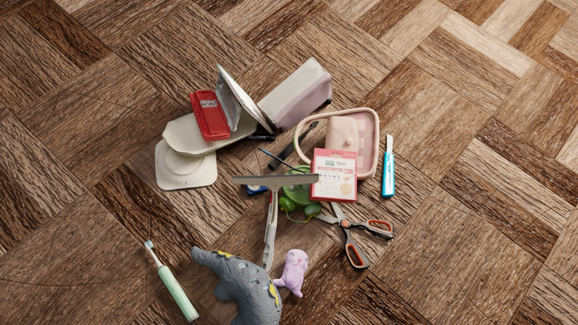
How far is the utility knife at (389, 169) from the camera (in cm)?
117.8
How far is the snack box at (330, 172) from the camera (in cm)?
104.2
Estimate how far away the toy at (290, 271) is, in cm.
99.6
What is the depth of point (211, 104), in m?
1.063
